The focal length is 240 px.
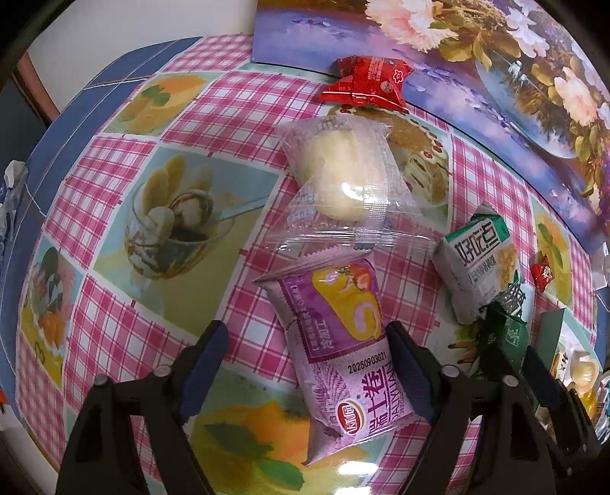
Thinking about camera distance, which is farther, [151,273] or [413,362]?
[151,273]

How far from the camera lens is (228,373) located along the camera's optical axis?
11.7cm

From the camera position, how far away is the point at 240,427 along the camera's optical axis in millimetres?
108

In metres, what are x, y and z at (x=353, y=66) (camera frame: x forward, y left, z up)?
(0.134, -0.039, 0.154)

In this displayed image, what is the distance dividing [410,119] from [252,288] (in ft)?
0.667

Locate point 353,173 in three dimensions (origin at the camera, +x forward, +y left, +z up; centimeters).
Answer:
(11.5, -2.6, 4.6)

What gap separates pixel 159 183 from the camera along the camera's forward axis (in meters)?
0.146

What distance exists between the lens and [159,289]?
0.415 feet

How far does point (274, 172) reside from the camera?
0.151 meters

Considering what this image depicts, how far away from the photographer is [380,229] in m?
0.144

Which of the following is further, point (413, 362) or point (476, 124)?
point (476, 124)

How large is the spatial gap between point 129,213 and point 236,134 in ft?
0.339

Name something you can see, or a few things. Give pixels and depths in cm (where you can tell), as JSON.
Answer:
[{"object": "purple roll-cake packet", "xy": [343, 343], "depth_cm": 9.4}, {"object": "clear-wrapped pale bun", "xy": [339, 179]}]

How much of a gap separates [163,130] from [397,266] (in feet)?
0.737

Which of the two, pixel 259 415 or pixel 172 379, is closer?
pixel 172 379

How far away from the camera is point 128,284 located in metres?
0.126

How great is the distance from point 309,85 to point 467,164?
6.75 inches

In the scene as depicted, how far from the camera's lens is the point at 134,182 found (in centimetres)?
14.6
